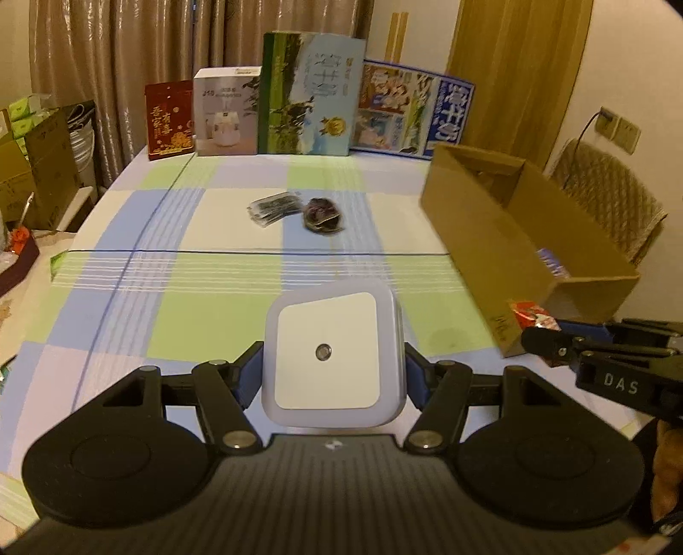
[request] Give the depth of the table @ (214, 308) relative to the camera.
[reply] 0.345 m
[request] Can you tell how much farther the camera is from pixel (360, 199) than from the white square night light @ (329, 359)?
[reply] 0.436 m
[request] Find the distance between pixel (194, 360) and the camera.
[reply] 0.290 m
